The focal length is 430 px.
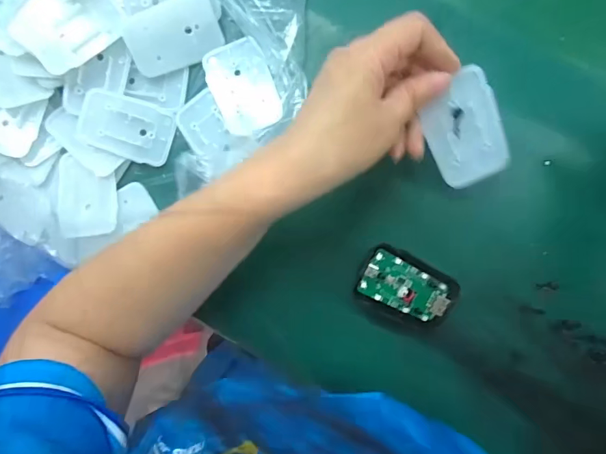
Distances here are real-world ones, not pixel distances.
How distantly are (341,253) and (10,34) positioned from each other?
0.959ft

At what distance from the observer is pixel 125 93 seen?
1.097ft

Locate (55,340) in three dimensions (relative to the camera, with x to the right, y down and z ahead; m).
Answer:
(-0.155, 0.071, 0.266)

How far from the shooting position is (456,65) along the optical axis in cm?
25.5

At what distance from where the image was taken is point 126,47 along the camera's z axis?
0.325 metres

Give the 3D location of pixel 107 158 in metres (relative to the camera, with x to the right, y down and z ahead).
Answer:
(-0.152, -0.053, 0.333)

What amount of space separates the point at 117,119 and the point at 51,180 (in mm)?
71

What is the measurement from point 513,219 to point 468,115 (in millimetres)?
90

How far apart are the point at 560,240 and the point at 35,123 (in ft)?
1.314

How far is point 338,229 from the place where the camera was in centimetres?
32.3

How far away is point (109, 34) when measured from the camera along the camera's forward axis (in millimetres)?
323

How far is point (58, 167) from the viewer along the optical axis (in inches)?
13.17

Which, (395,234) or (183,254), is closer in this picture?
(183,254)

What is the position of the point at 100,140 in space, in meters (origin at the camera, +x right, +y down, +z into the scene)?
(-0.157, -0.067, 0.334)

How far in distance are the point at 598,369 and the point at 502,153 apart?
16.5 centimetres

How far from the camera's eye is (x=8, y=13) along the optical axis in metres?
0.316

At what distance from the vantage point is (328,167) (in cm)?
22.9

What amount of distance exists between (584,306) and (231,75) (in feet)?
0.999

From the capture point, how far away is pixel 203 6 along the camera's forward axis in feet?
1.056

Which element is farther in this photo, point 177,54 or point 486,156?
point 177,54

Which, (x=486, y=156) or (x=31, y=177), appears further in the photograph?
(x=31, y=177)
